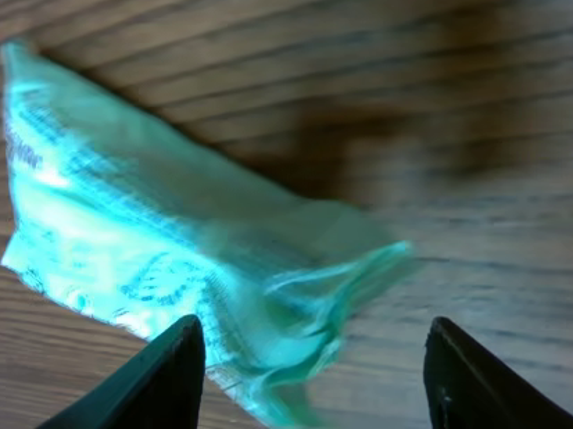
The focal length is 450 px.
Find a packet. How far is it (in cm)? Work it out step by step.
Position in the image: (150, 256)
Edges: (5, 138), (342, 335)
Apparent size = √((342 - 5)² + (335 - 138)²) = 390 px
True size ≈ 10.7 cm
Distance = focal length × true size / apparent size = 450 × 10.7 / 390 = 12.3 cm
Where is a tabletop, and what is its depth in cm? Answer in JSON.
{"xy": [566, 95], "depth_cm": 10.1}
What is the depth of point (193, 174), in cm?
12.5
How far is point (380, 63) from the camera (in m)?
0.11
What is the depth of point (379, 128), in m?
0.12
